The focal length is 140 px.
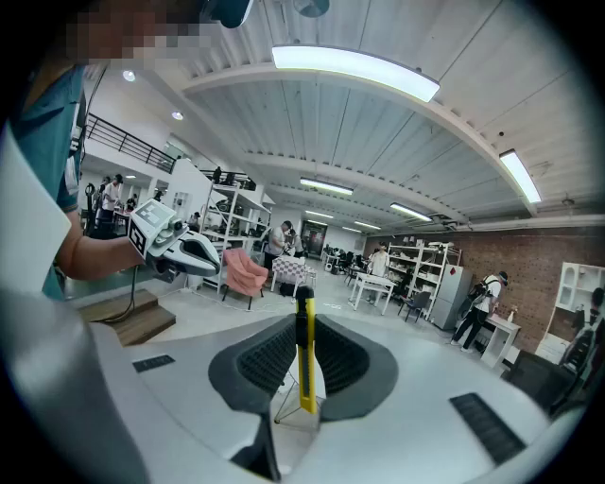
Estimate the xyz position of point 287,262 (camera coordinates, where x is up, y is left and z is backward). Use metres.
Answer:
(-0.384, 0.404, -3.217)

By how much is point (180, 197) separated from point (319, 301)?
7.959m

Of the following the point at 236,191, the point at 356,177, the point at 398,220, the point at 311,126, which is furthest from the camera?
the point at 398,220

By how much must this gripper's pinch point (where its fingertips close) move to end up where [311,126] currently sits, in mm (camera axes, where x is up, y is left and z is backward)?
(1963, -101, -1780)

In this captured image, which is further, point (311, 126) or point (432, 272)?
point (432, 272)

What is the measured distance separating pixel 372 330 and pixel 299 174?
164.58 inches

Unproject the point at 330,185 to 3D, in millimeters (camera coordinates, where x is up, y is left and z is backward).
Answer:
(1392, -577, -3143)

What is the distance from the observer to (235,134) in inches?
90.68

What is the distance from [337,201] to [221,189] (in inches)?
157.07

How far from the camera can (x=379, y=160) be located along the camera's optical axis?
2.276m

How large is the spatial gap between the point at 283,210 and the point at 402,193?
17.238ft

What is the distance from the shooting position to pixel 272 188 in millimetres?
5132

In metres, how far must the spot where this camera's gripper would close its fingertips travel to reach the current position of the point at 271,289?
3.402

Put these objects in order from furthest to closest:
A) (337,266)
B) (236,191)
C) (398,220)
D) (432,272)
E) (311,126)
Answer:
(337,266), (398,220), (432,272), (236,191), (311,126)

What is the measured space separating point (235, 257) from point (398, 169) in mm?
3638

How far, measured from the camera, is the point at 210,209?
2505mm

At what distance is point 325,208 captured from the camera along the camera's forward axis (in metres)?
6.372

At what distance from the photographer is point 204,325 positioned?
153.2 cm

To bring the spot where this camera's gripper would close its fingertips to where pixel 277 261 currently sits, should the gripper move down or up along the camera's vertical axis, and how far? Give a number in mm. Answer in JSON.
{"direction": "down", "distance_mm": 311}

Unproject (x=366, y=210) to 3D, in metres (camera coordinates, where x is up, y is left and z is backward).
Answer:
(1.389, -2.389, -5.277)

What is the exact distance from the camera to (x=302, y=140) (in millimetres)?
2287

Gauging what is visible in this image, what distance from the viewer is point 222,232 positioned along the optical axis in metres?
2.862

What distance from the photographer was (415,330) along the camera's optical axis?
7.995 feet

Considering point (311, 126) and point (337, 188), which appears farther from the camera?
point (337, 188)

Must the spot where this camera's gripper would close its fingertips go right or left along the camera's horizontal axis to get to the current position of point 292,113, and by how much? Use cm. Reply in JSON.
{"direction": "left", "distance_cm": 18.8}

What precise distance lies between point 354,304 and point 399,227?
4.424 m

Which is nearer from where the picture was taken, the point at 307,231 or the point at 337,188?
the point at 337,188
